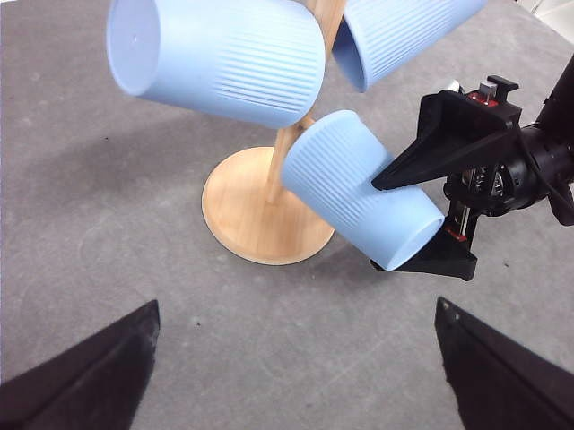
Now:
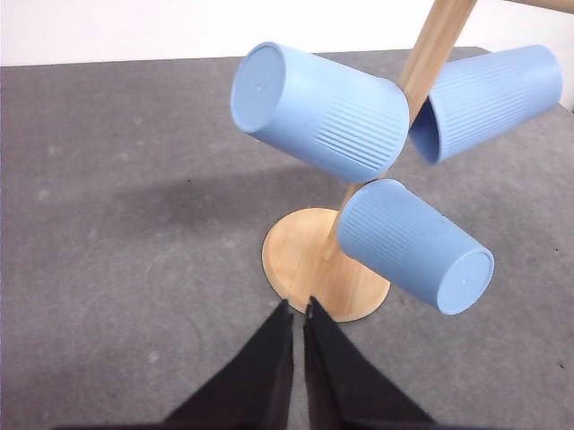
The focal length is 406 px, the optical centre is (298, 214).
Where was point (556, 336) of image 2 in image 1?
[500, 237]
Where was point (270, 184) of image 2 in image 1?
[199, 128]
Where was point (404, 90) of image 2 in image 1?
[315, 12]
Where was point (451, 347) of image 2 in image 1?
hidden
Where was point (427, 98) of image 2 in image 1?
[342, 19]
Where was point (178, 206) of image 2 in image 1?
[99, 170]
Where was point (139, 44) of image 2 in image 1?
out of view
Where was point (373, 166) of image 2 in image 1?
[293, 108]
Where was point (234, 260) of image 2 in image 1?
[173, 219]
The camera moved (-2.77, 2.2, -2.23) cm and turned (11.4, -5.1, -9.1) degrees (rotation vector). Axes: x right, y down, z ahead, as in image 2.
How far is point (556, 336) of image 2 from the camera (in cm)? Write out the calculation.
Match in image 1: (500, 237)
Lens distortion: small
Without the rotation = (500, 237) rotated by (-11.4, 5.1, 9.1) degrees = (543, 362)
Parallax in y = 362 - 336 = 26 px
Pixels from centre = 362 - 214 = 148 px
Depth = (focal length × move down - pixels from centre × move ahead) / parallax = (406 × 2.2 - 148 × (-2.23)) / 26 = (893.2 - (-330.04)) / 26 = 1223.24 / 26 = 47.0 cm
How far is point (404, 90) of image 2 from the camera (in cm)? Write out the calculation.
Match in image 1: (315, 12)
Lens distortion: small
Without the rotation = (315, 12) rotated by (-11.4, 5.1, 9.1) degrees = (373, 111)
Parallax in x = 373 - 404 = -31 px
Pixels from centre = 373 - 298 = 75 px
Depth = (focal length × move right - pixels from centre × move ahead) / parallax = (406 × (-2.77) - 75 × (-2.23)) / (-31) = (-1124.62 - (-167.25)) / (-31) = -957.37 / (-31) = 30.9 cm
